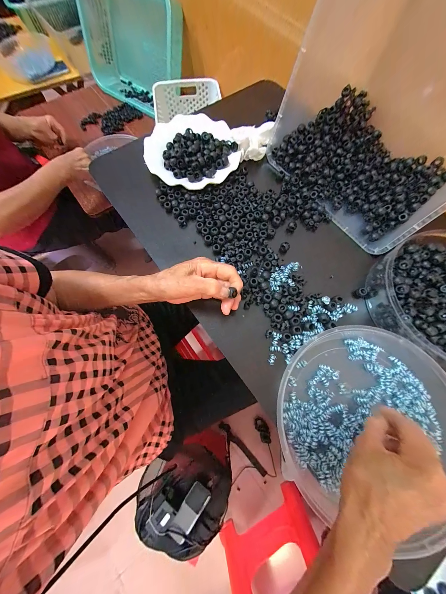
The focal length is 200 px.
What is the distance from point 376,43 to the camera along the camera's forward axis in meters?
0.303

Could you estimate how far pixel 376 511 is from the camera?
17.3 cm

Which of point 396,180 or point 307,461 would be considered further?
point 396,180

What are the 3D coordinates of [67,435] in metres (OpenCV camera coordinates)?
(-0.150, 0.133, 0.193)

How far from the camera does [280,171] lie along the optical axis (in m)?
0.389

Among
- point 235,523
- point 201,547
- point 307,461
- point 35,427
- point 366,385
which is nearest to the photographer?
point 35,427

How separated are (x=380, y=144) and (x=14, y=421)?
612 millimetres

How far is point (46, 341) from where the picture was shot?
19.0cm

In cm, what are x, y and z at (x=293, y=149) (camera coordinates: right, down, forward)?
(13.2, -27.7, 37.7)

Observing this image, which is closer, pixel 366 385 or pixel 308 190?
pixel 366 385

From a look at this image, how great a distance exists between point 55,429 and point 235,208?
0.374 metres

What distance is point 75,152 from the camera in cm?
54.3

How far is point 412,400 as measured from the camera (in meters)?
0.274

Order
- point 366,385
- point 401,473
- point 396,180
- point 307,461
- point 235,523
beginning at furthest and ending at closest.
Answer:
point 235,523 → point 396,180 → point 366,385 → point 307,461 → point 401,473

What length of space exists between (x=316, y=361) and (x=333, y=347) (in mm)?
33

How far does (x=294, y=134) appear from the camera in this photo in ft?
1.225

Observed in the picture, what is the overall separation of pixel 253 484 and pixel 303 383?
89.7 cm

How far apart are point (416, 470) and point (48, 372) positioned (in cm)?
34.4

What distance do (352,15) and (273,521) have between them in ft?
4.274

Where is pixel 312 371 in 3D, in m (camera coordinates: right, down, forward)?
(0.130, 0.108, 0.292)

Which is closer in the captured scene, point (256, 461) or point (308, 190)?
point (308, 190)

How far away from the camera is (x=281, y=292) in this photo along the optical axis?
1.041ft

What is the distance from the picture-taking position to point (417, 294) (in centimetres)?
28.2
